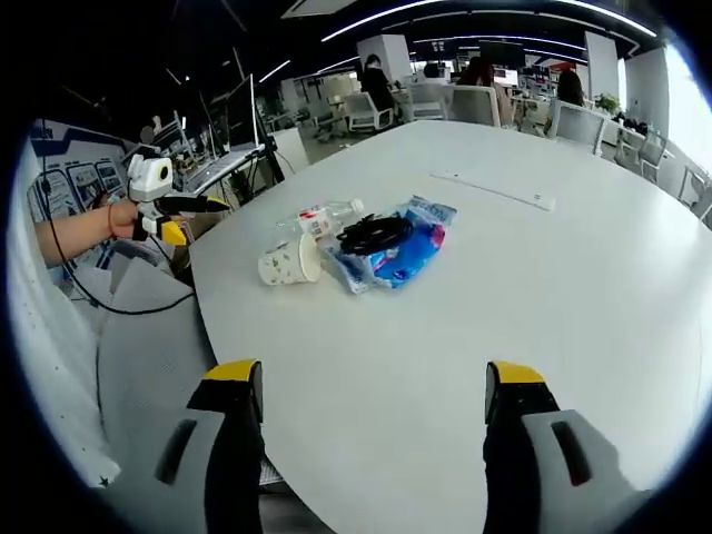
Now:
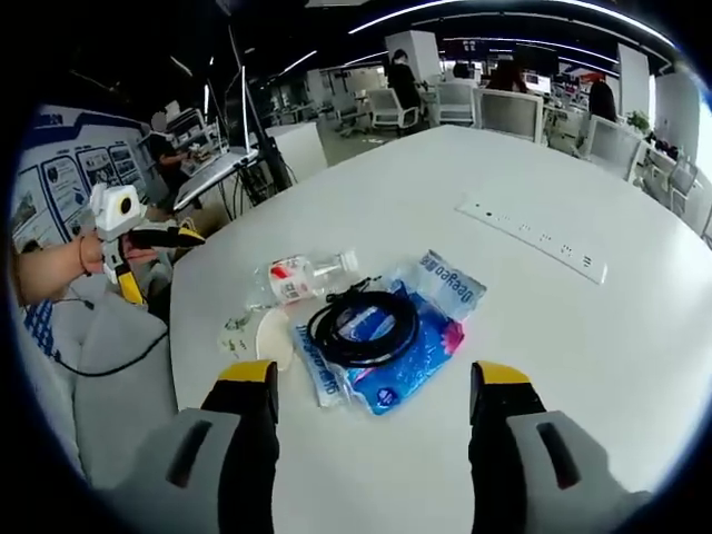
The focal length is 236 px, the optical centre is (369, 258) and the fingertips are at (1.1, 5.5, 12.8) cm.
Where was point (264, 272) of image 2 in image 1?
[290, 220]
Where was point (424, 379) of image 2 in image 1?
[423, 263]
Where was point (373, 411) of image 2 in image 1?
[391, 284]
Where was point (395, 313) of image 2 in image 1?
[396, 229]
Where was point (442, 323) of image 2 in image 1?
[429, 229]
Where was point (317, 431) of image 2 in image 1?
[347, 313]
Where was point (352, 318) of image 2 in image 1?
[366, 236]
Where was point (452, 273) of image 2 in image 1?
[431, 205]
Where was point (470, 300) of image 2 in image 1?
[446, 219]
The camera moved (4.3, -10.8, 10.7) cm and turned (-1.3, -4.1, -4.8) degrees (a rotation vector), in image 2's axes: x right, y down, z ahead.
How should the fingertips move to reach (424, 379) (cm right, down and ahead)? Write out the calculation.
In image 1: (423, 263)
Lens distortion: too large to triangulate
Estimated depth ~ 19.7 cm
Right of the camera ~ 5.2 cm
Down from the camera ~ 11.5 cm
Offset = (right, down, depth) - fingertips = (5.2, 11.5, 19.7) - (1.1, 5.5, 12.8) = (4.1, 6.0, 6.9) cm
If I closed now, would that point be between the fingertips? no
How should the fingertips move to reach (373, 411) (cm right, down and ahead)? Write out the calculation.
In image 1: (391, 284)
Lens distortion: too large to triangulate
Estimated depth ~ 18.2 cm
Right of the camera ~ 0.3 cm
Down from the camera ~ 13.9 cm
Offset = (right, down, depth) - fingertips = (0.3, 13.9, 18.2) - (1.1, 5.5, 12.8) = (-0.8, 8.4, 5.4) cm
If I closed now, would that point be between the fingertips? no
